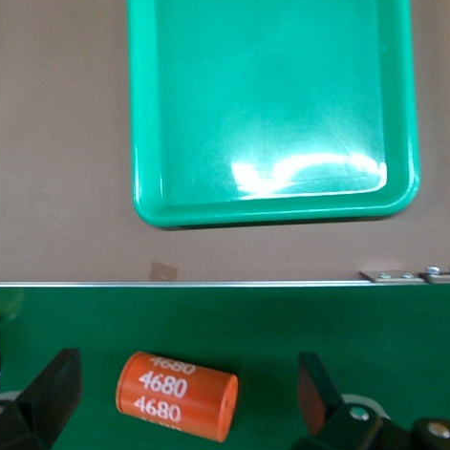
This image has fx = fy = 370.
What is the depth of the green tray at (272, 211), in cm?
32.7
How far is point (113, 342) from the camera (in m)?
0.309
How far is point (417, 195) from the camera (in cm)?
31.0
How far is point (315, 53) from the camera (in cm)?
33.5
